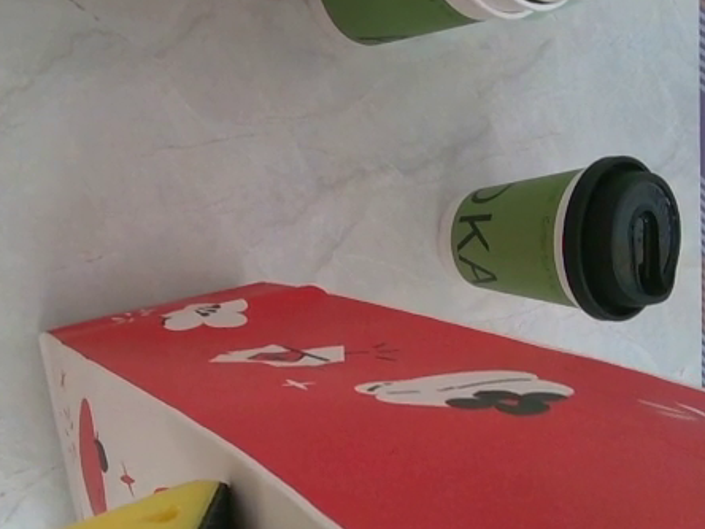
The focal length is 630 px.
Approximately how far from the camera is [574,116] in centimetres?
51.0

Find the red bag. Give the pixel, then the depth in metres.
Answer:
(467,482), 0.080 metres

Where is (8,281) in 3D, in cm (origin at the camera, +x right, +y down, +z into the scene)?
(-14.9, 0.7, 25.7)

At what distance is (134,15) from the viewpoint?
0.29 m

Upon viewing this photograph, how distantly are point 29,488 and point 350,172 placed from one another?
0.24m

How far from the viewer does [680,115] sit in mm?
616

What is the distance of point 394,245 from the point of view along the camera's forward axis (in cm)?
39.5

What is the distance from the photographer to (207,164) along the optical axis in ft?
1.03

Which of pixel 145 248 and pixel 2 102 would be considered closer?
pixel 2 102

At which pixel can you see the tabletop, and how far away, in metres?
(38, 166), 0.263 metres

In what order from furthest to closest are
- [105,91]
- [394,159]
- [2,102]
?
[394,159] → [105,91] → [2,102]

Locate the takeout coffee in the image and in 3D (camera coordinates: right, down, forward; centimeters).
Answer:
(562,239), at (10.7, -1.3, 32.9)

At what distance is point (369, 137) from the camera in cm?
37.9

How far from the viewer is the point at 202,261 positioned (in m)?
0.31

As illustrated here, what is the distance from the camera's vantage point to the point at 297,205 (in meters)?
0.35

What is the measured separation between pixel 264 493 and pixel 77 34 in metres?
0.26

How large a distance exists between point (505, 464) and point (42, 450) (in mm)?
249

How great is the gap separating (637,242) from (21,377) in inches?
12.27

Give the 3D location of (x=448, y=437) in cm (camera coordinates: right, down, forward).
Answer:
(1.4, 2.6, 9.4)

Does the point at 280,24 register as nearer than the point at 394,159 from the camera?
Yes
